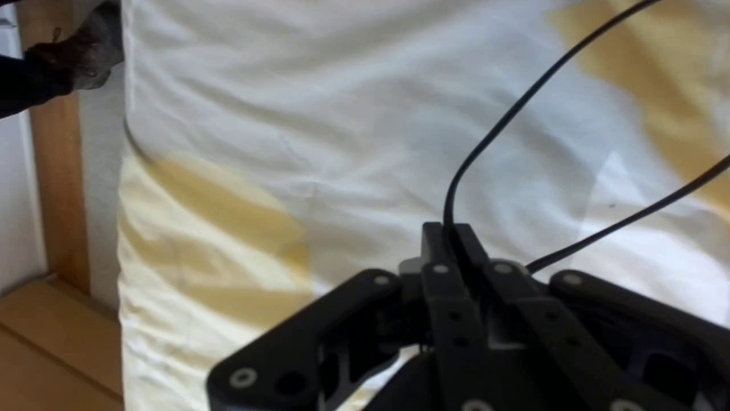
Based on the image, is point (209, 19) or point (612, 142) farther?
point (209, 19)

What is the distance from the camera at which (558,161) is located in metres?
0.225

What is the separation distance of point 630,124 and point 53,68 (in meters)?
1.300

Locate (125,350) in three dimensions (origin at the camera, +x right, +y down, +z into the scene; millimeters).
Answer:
(-240, 142, 415)

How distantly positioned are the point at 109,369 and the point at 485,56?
5.811ft

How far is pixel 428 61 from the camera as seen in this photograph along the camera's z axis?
222 millimetres

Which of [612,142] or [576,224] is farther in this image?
[576,224]

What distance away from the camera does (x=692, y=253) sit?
224 millimetres

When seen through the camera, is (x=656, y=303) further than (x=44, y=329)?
No

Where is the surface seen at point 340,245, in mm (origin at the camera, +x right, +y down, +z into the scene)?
(-18, 26, 286)

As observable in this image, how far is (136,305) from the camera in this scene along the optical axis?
0.376 meters

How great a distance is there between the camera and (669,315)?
0.337 ft

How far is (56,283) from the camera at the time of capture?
66.75 inches

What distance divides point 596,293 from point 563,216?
0.445 feet

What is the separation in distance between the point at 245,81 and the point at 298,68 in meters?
0.037

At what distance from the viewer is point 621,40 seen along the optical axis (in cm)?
19.4

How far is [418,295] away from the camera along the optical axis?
12.1 centimetres

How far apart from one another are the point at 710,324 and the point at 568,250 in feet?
0.484

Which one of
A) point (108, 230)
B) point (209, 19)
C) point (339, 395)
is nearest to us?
point (339, 395)

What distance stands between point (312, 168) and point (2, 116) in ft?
3.548

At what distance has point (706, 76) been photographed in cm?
19.1

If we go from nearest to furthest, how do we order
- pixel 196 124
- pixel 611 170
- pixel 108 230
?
1. pixel 611 170
2. pixel 196 124
3. pixel 108 230

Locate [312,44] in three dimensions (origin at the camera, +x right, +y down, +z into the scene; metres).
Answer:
(-0.031, -0.091, 0.235)
